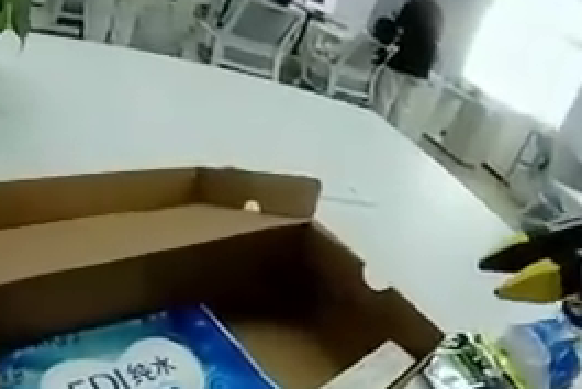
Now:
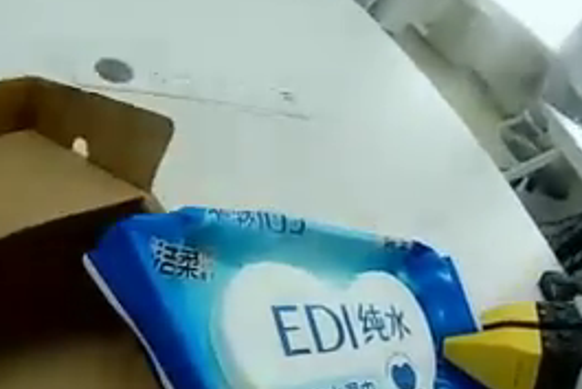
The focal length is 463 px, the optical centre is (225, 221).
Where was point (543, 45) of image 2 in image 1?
[545, 127]
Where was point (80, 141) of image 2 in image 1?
[251, 202]
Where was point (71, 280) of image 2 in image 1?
[261, 277]
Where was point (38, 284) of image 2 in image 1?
[246, 276]
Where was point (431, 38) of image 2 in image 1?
[445, 143]
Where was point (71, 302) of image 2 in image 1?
[255, 297]
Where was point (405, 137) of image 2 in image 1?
[435, 213]
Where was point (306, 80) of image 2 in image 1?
[356, 177]
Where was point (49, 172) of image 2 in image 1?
[239, 216]
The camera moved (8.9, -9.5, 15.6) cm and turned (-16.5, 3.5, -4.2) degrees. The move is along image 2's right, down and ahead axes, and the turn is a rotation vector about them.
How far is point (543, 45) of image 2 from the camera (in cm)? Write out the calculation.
Same point in image 1: (545, 127)
Lens distortion: too large to triangulate
Estimated depth ≈ 326.6 cm
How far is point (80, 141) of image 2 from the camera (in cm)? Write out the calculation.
Same point in image 1: (251, 202)
Lens distortion: too large to triangulate
Estimated depth ≈ 27.6 cm
